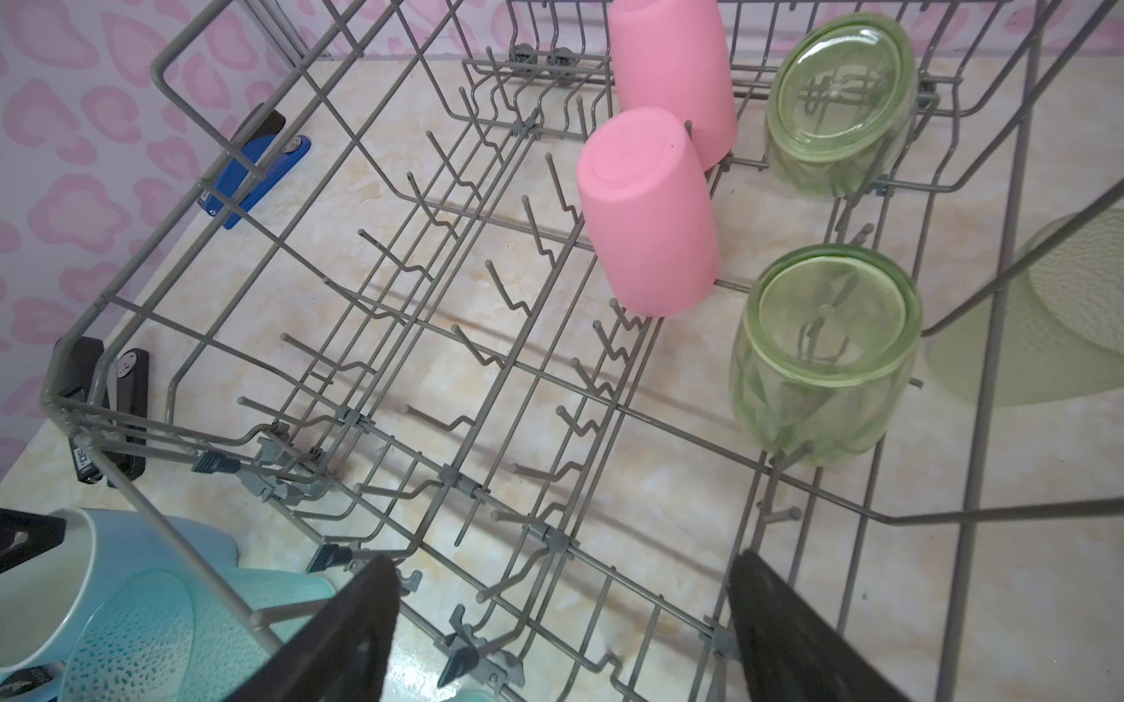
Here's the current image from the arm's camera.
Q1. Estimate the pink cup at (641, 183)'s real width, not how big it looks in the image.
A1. About 2.7 inches.

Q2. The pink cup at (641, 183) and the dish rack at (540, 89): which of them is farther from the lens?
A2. The dish rack.

